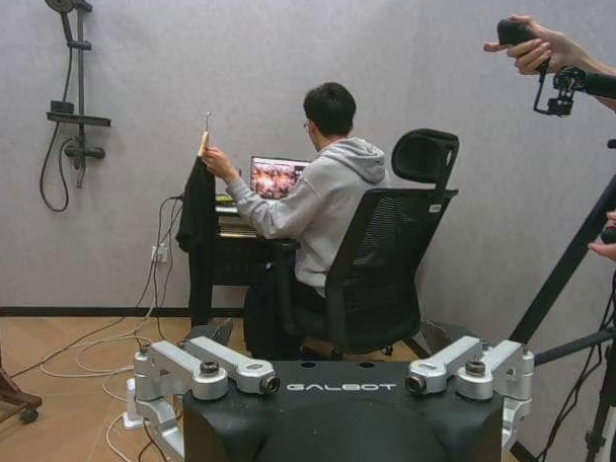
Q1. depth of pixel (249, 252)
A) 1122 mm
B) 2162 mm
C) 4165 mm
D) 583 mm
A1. B

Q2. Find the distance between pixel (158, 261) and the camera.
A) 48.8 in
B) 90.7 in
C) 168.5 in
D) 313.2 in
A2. B

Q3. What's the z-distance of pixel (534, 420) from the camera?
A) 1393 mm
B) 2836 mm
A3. A

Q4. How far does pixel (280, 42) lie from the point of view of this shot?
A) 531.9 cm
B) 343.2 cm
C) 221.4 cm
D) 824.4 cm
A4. C

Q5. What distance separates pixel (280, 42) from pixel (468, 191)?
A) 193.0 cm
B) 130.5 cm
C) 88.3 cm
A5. B

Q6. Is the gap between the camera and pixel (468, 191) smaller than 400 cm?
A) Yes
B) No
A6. A

